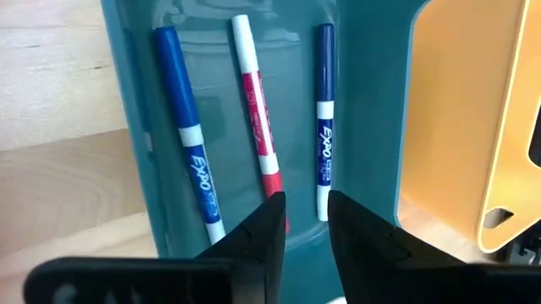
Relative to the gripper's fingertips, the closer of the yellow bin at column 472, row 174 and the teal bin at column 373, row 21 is the teal bin.
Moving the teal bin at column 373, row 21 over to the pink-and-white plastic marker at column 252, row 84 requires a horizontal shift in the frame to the left.
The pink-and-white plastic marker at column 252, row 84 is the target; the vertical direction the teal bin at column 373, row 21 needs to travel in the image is down.
